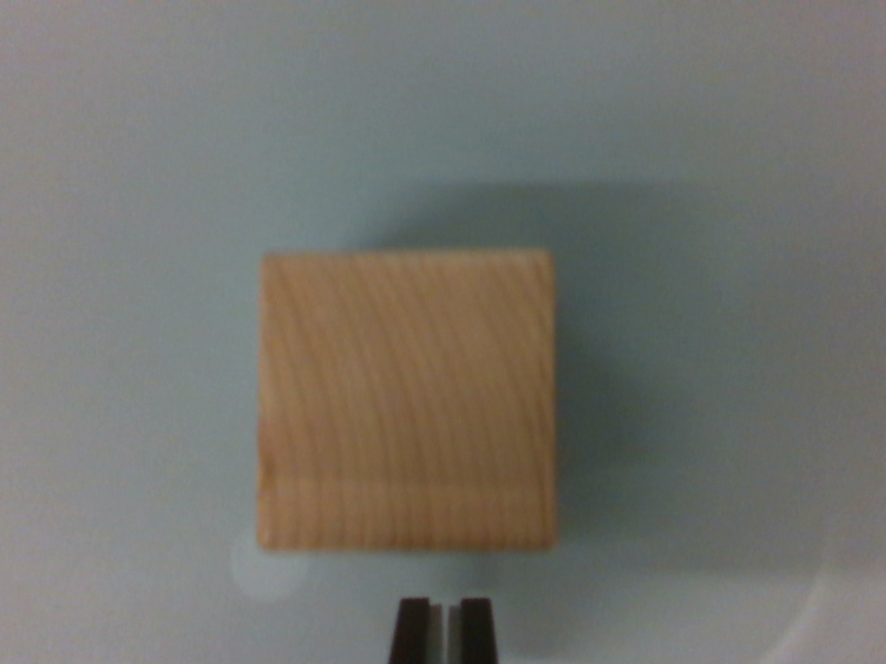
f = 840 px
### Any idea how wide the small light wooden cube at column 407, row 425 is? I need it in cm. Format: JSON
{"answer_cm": 4.3}

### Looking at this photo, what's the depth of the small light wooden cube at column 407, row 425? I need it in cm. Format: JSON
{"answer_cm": 12.3}

